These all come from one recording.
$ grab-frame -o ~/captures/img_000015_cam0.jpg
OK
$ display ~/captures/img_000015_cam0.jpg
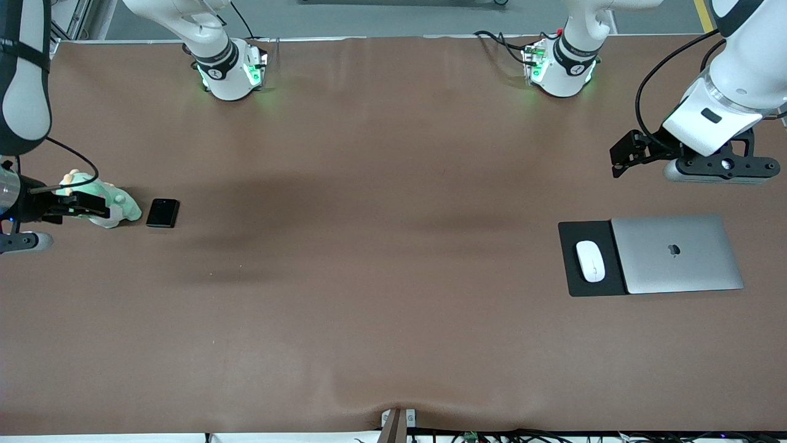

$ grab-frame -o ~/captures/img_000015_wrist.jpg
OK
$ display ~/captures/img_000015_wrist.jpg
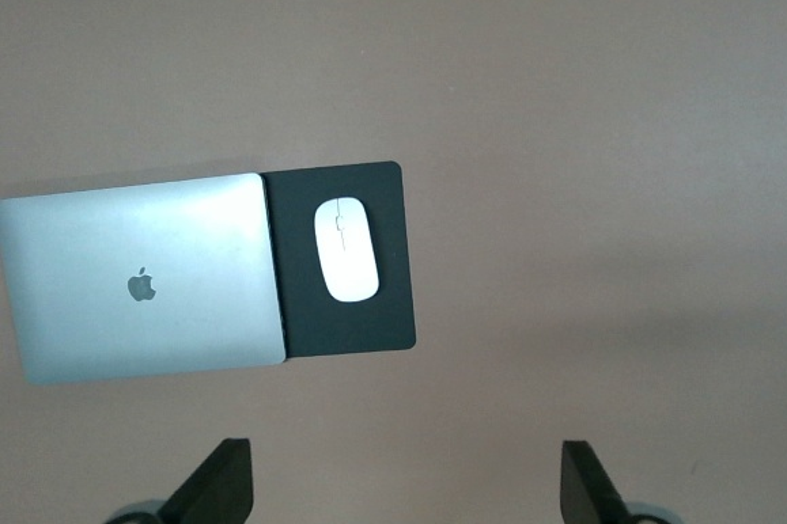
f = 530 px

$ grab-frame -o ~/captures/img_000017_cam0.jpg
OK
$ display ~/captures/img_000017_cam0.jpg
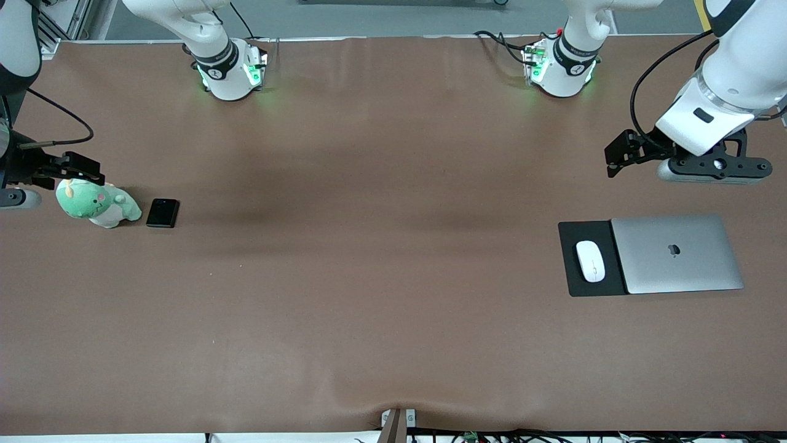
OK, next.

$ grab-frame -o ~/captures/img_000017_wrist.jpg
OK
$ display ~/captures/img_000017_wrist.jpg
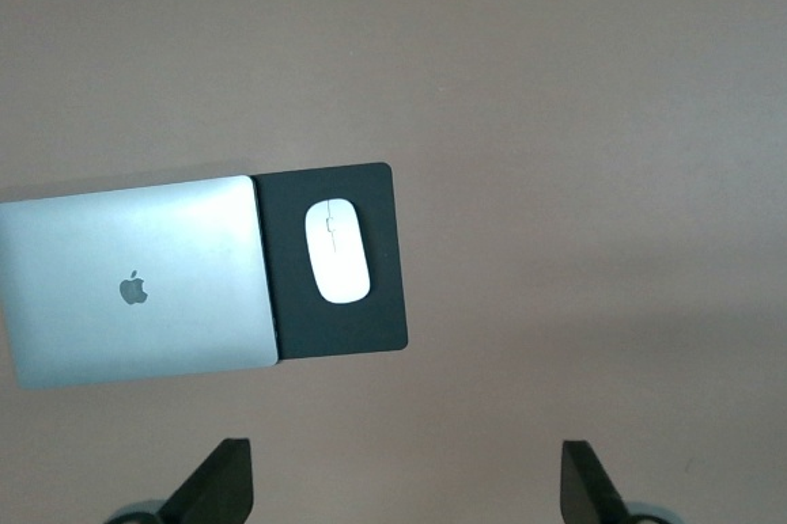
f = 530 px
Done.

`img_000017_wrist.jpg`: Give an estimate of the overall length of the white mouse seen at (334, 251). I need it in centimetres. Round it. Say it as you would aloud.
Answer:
eleven centimetres
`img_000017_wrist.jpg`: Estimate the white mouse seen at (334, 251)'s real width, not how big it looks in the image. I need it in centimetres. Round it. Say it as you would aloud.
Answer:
six centimetres
